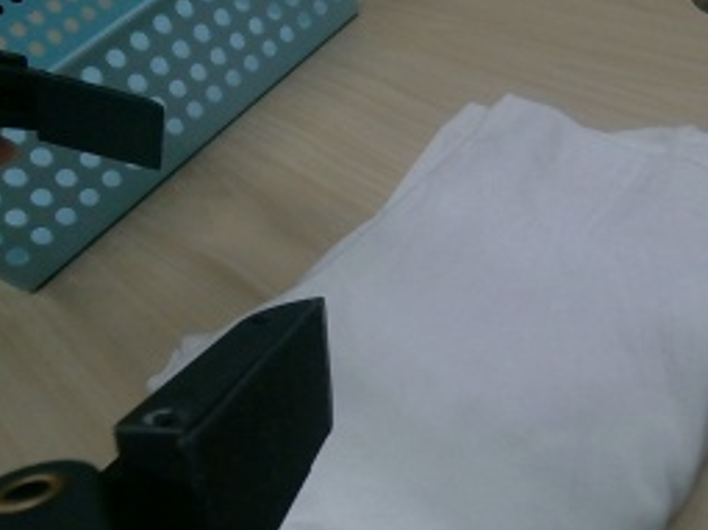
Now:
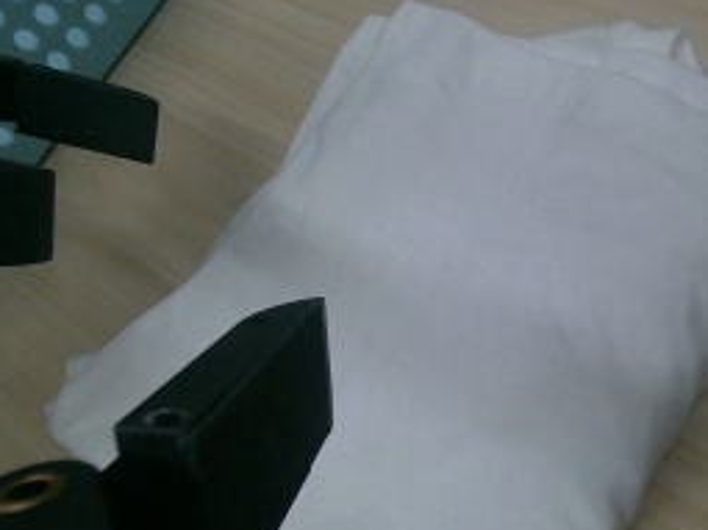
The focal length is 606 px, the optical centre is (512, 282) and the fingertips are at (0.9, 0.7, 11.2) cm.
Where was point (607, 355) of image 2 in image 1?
[667, 364]
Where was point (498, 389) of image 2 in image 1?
[570, 388]
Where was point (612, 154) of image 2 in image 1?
[676, 214]
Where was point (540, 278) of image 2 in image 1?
[611, 304]
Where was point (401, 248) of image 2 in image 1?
[490, 274]
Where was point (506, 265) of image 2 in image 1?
[582, 292]
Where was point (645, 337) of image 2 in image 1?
[700, 351]
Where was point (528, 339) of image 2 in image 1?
[599, 350]
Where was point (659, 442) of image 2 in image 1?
[706, 436]
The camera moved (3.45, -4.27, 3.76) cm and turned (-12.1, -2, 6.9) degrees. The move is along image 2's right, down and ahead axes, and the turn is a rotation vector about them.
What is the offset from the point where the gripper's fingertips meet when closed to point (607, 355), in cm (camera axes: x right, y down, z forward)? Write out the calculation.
In image 1: (667, 364)
Lens distortion: small
Without the rotation = (667, 364) rotated by (12.1, 2, -6.9) degrees = (690, 215)
Disparity in y = 215 − 355 = -140 px
Pixels from centre = 215 − 282 = -67 px
Depth = (focal length × move down − pixels from centre × move ahead) ÷ disparity = (606 × (-4.27) − (-67) × 3.76) ÷ (-140) = (-2587.62 − (-251.92)) ÷ (-140) = -2335.7 ÷ (-140) = 16.7 cm
Right of the camera = (x − centre x) × depth ÷ focal length = (607 − 512) × 16.7 ÷ 606 = 2.6 cm
Down from the camera = (y − centre y) × depth ÷ focal length = (355 − 282) × 16.7 ÷ 606 = 2.0 cm
Offset = (right, down, depth) − fingertips = (2.6, 2.0, 16.7) − (0.9, 0.7, 11.2) = (1.7, 1.3, 5.5) cm
If I closed now, would that point be between the fingertips? no
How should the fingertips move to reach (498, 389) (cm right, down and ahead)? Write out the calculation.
In image 1: (570, 388)
Lens distortion: small
Without the rotation = (570, 388) rotated by (12.1, 2, -6.9) degrees = (595, 250)
Disparity in y = 250 − 389 = -139 px
Pixels from centre = 250 − 282 = -32 px
Depth = (focal length × move down − pixels from centre × move ahead) ÷ disparity = (606 × (-4.27) − (-32) × 3.76) ÷ (-139) = (-2587.62 − (-120.32)) ÷ (-139) = -2467.3 ÷ (-139) = 17.8 cm
Right of the camera = (x − centre x) × depth ÷ focal length = (498 − 512) × 17.8 ÷ 606 = -0.4 cm
Down from the camera = (y − centre y) × depth ÷ focal length = (389 − 282) × 17.8 ÷ 606 = 3.1 cm
Offset = (right, down, depth) − fingertips = (-0.4, 3.1, 17.8) − (0.9, 0.7, 11.2) = (-1.3, 2.4, 6.6) cm
If I closed now, would that point be between the fingertips? no
